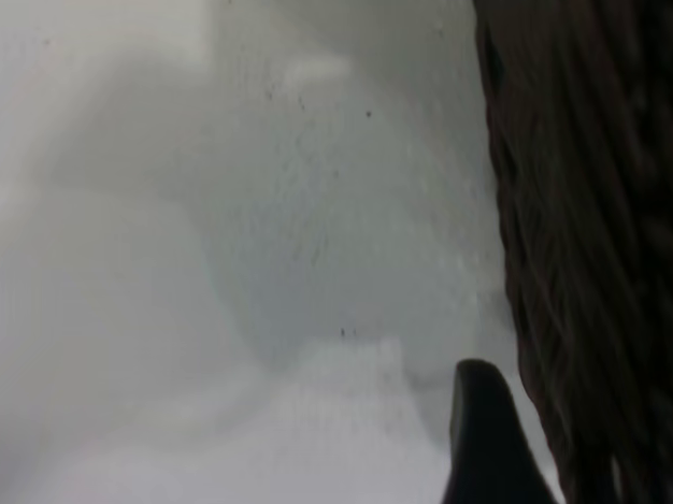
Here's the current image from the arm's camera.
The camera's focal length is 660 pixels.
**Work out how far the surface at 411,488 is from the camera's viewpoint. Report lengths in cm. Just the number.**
22.4

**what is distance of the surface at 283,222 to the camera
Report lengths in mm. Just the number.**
186

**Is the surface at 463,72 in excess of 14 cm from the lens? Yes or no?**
Yes.

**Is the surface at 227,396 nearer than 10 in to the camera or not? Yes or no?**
Yes.

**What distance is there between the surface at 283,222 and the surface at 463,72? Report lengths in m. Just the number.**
0.065

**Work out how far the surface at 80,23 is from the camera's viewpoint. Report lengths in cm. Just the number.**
16.1

